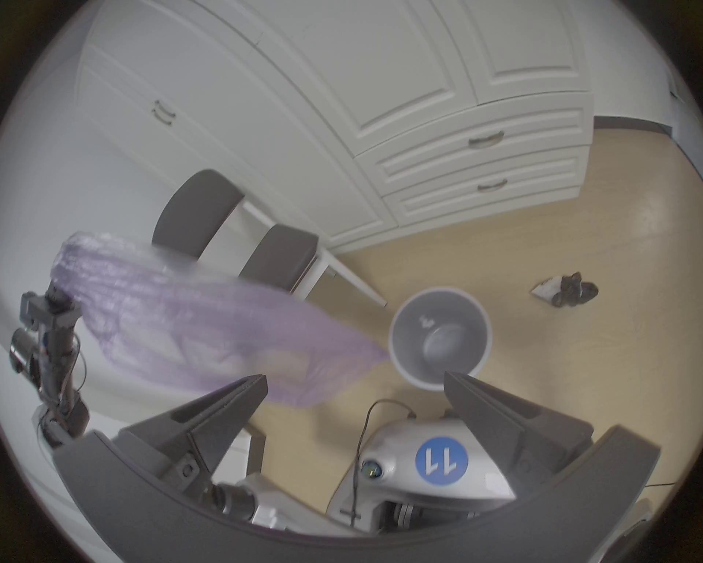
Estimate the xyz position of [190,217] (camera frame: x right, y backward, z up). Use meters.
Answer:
(-0.558, -0.512, 0.225)

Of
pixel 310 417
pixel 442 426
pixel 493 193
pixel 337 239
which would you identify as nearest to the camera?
pixel 442 426

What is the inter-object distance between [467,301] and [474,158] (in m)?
0.448

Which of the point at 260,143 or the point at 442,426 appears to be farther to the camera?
the point at 260,143

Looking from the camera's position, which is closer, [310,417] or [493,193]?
[493,193]

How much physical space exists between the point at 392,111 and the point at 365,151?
15.0cm

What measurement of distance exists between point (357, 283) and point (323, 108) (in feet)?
1.761

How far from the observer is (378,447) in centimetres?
31.8

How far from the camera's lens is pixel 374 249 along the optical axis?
37.28 inches

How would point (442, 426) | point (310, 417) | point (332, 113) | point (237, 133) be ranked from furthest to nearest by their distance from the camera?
point (310, 417), point (237, 133), point (332, 113), point (442, 426)

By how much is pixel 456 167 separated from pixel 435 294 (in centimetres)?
42.3

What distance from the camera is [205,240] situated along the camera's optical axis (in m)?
0.566

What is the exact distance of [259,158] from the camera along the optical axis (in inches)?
21.85

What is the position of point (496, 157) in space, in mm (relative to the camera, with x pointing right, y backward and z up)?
(448, -427, 385)

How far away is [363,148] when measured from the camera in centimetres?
50.8

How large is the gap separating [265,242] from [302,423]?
796mm

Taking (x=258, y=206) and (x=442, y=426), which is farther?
(x=258, y=206)

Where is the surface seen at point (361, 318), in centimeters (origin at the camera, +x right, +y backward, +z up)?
(4.3, -80.5, -15.6)

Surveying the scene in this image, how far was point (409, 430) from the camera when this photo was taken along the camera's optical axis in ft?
1.040

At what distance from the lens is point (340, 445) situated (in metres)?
0.590

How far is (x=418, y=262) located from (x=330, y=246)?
477mm

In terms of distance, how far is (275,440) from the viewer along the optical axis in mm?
760

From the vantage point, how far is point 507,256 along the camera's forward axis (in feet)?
1.809
